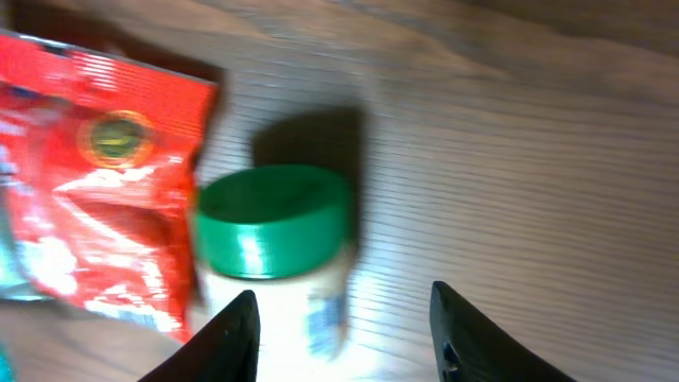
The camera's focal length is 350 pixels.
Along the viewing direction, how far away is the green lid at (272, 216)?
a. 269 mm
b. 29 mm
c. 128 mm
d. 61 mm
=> c
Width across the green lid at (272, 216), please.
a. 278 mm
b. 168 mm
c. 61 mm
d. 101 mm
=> c
